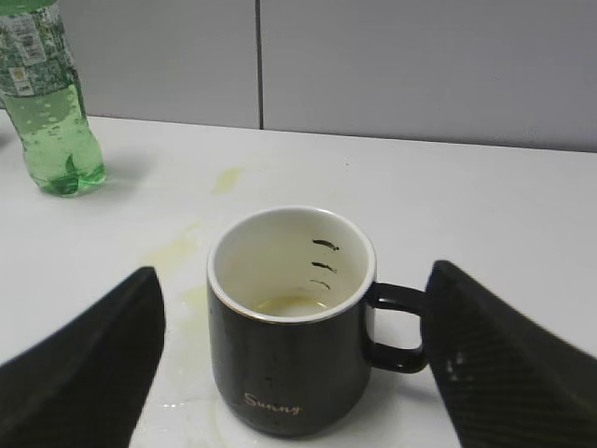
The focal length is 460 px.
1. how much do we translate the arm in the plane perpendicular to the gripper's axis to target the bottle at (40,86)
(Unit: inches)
7.1 in to the left; 0.6 in up
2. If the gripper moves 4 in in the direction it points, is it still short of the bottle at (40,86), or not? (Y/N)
Y
